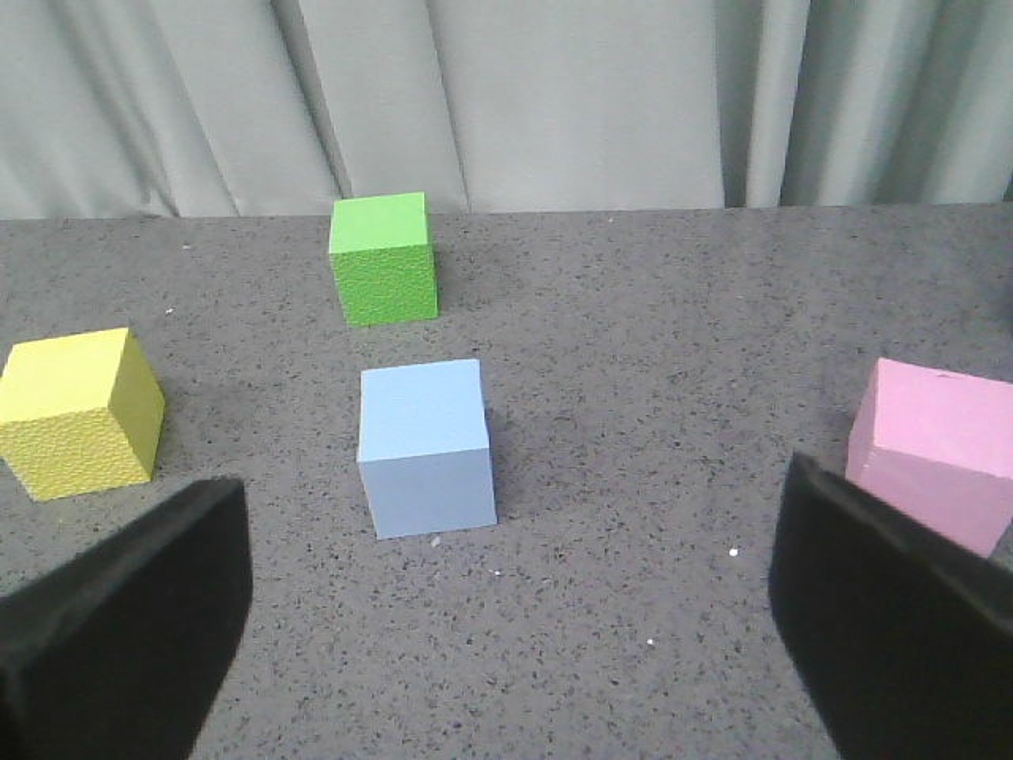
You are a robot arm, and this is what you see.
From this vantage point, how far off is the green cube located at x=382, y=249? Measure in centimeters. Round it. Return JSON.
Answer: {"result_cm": 47}
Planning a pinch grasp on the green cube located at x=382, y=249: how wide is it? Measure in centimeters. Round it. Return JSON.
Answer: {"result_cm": 6}
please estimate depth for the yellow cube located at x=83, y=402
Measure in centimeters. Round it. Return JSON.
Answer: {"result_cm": 38}
